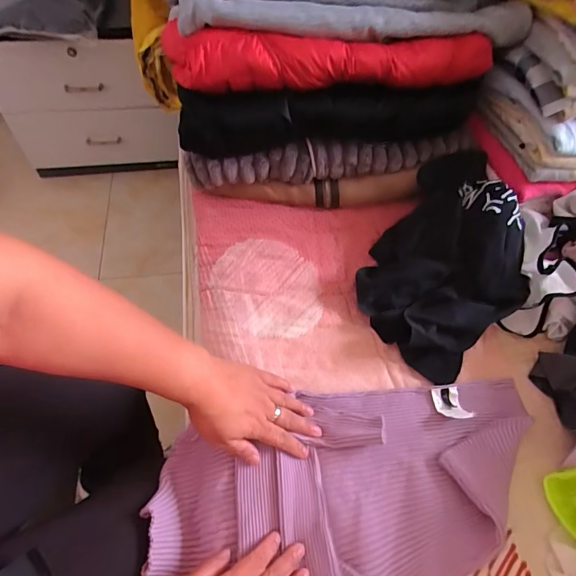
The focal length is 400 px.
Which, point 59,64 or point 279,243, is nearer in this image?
point 279,243

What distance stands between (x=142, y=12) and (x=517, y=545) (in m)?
1.036

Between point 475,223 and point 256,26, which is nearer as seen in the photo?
point 256,26

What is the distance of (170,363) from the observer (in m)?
0.362

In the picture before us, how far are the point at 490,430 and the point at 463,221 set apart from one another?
30.1 cm

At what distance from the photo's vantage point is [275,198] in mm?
721

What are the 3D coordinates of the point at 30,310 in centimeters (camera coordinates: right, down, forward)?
(-17.5, 1.5, 27.2)

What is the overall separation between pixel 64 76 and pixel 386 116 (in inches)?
38.85

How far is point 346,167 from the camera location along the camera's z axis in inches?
26.37

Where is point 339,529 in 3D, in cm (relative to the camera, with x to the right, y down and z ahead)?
(5.5, 26.0, 43.2)

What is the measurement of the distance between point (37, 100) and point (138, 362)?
49.14 inches

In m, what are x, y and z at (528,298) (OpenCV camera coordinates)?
(0.340, 0.014, 0.574)

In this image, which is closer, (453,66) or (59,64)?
(453,66)

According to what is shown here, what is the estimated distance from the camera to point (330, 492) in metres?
0.452

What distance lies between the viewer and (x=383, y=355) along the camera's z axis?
561 mm

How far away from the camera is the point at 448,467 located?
468mm

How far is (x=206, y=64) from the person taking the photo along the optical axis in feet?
1.762

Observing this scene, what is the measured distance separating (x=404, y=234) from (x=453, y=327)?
0.610 ft

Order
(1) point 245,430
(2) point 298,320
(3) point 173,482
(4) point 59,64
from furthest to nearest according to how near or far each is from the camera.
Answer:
(4) point 59,64 → (2) point 298,320 → (3) point 173,482 → (1) point 245,430

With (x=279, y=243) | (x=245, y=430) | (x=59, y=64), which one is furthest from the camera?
(x=59, y=64)

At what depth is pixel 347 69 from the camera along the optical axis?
1.807ft

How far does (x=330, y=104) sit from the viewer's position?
1.942ft

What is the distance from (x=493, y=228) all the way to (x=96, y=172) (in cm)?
129.3
